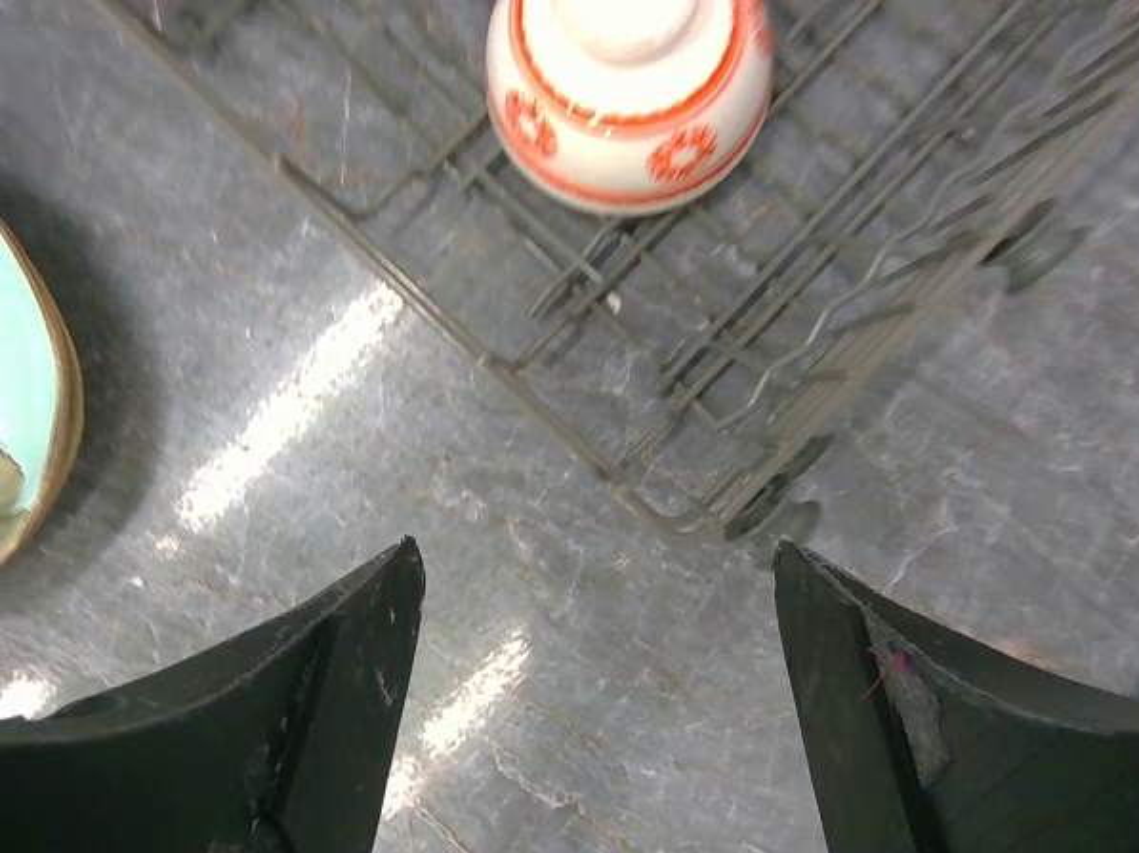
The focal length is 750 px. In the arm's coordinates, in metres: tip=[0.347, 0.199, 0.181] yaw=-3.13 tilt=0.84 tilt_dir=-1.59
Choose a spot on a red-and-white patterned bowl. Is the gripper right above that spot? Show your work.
Red-and-white patterned bowl: at (624, 104)
Spot straight below the gripper: (587, 499)
Error right in the image: about 0.014 m
Error up in the image: about 0.139 m
Image right, in the arm's axes = (cos(yaw), sin(yaw)) = (cos(-3.13), sin(-3.13)) = (-1.000, -0.012)
Image up, in the arm's axes = (-sin(yaw), cos(yaw)) = (0.012, -1.000)
Move = error right * image right + error up * image up = 0.014 * (-1.000, -0.012) + 0.139 * (0.012, -1.000) = (-0.012, -0.139) m
Goal = tip + move = (0.347, 0.199) + (-0.012, -0.139) = (0.335, 0.060) m
Length of the move = sqrt((-0.012)^2 + (-0.139)^2) = 0.140 m
Lined up (within 0.02 m)? 0.140 >= 0.02, so no
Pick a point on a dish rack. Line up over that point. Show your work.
Dish rack: at (693, 344)
Spot straight below the gripper: (587, 499)
Error right in the image: about 0.044 m
Error up in the image: about 0.063 m
Image right, in the arm's axes = (cos(yaw), sin(yaw)) = (cos(-3.13), sin(-3.13)) = (-1.000, -0.012)
Image up, in the arm's axes = (-sin(yaw), cos(yaw)) = (0.012, -1.000)
Move = error right * image right + error up * image up = 0.044 * (-1.000, -0.012) + 0.063 * (0.012, -1.000) = (-0.043, -0.064) m
Goal = tip + move = (0.347, 0.199) + (-0.043, -0.064) = (0.304, 0.135) m
Length of the move = sqrt((-0.043)^2 + (-0.064)^2) = 0.077 m
Already lined up (within 0.02 m)? 0.077 >= 0.02, so no
